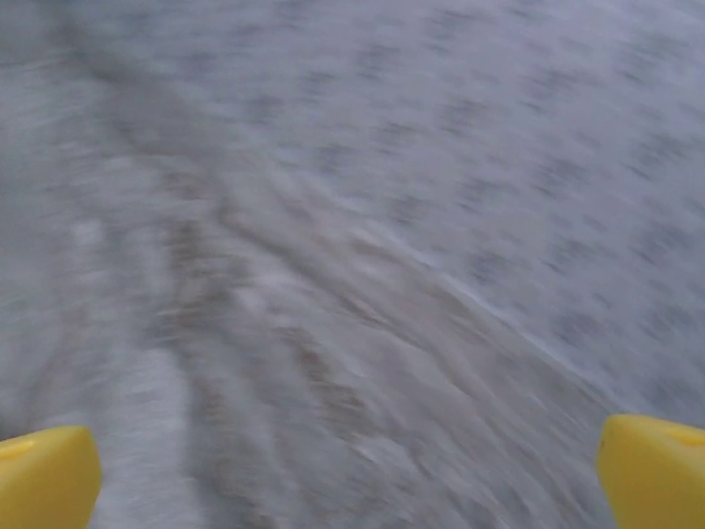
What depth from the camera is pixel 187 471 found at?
33.3cm

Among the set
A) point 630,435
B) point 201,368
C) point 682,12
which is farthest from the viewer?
point 682,12

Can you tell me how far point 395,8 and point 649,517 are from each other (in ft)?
1.768

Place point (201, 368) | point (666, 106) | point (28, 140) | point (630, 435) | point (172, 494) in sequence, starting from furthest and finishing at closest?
point (28, 140), point (666, 106), point (201, 368), point (172, 494), point (630, 435)

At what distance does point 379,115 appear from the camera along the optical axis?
1.907ft

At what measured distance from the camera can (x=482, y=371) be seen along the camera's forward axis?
51.5 centimetres

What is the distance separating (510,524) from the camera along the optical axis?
400mm

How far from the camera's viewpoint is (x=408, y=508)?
0.376 metres

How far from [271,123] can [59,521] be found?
0.620 metres

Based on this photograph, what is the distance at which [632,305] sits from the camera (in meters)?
0.532

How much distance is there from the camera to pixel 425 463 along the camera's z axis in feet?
1.346

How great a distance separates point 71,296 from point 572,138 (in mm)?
470

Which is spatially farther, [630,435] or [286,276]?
[286,276]

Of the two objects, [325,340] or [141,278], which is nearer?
[141,278]

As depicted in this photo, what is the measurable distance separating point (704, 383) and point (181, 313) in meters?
0.523

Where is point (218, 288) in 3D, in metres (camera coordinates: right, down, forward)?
(-0.121, 0.022, 0.455)

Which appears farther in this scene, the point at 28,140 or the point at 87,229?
the point at 28,140

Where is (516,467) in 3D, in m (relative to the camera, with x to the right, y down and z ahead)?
(0.141, 0.175, 0.444)

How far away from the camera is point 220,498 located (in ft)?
1.078

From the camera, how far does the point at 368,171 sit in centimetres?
61.8

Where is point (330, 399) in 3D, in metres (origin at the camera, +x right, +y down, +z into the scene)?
(-0.018, 0.110, 0.418)

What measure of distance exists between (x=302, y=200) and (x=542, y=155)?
27.0 centimetres

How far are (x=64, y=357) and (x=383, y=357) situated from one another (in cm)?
26.3
